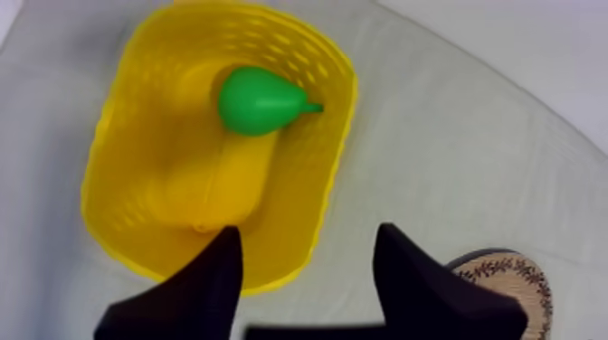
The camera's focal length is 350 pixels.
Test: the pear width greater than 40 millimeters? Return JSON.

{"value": true}

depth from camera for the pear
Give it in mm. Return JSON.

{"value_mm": 295}

